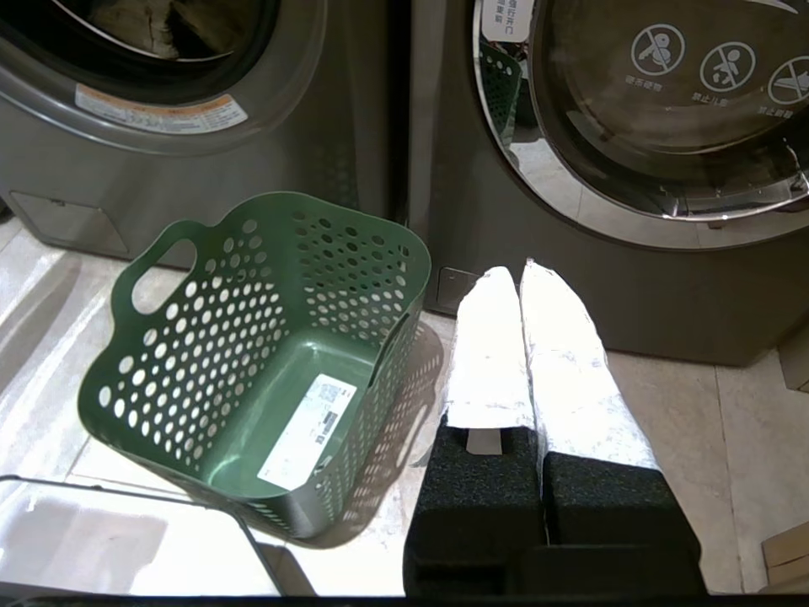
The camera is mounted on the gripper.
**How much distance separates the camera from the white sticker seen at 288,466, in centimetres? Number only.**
73.1

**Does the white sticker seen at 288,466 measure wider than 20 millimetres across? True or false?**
True.

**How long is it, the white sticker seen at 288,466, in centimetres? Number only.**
16.4

